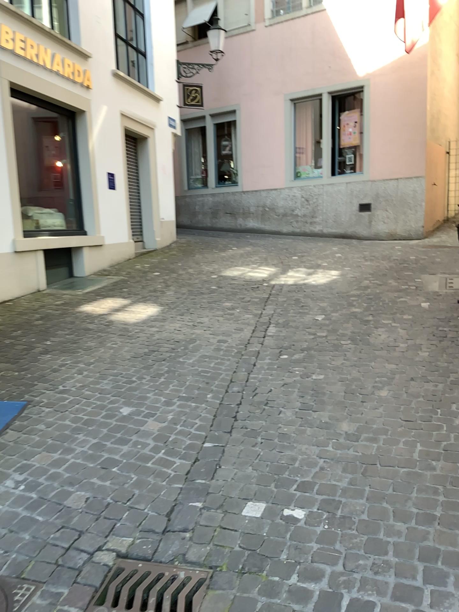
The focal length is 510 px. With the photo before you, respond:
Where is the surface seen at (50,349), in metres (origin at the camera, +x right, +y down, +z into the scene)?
(-1.54, 0.38, 4.36)

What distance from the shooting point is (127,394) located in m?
3.48

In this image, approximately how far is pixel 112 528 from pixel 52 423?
1.09m

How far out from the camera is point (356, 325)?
4.76 meters

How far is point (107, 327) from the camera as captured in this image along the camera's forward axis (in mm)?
4988

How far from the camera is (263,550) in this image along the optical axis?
1978mm

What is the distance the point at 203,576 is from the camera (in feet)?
6.20

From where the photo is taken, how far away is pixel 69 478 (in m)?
2.52

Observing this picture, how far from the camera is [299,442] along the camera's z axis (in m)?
2.76

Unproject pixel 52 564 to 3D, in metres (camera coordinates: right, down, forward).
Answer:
(-0.69, 1.01, 1.98)

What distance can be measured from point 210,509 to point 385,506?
0.75 m

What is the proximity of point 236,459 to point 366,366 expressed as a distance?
4.91 feet

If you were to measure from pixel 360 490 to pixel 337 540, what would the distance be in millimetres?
351

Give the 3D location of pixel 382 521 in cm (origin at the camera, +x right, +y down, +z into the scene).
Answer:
(61, 88, 206)

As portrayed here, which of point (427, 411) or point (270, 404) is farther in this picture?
point (270, 404)

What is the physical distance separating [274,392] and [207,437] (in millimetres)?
712

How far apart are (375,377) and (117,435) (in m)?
1.77

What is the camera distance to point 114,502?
234 cm

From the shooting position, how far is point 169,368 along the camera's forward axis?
3959 mm
